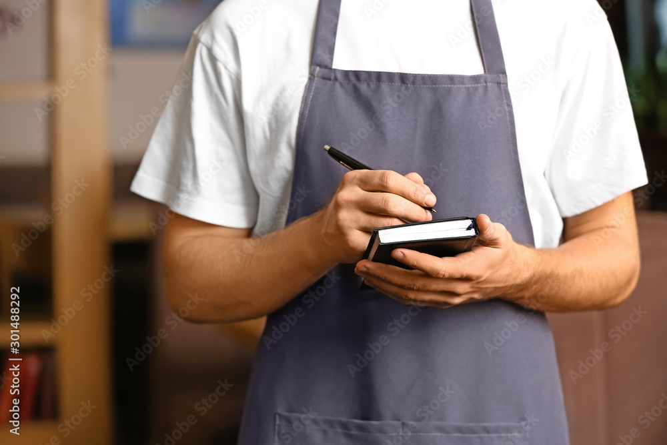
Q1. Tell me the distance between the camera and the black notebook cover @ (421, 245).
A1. Approximately 91.2 cm.

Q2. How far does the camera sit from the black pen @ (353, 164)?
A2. The depth is 98.2 cm.

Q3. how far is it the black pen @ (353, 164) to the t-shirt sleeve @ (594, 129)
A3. Roughly 27.6 cm.

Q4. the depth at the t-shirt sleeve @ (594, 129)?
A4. About 106.1 cm from the camera.

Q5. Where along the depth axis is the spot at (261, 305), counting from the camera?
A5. Roughly 106.5 cm from the viewpoint.

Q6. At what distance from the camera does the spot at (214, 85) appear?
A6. Its depth is about 106.4 cm.

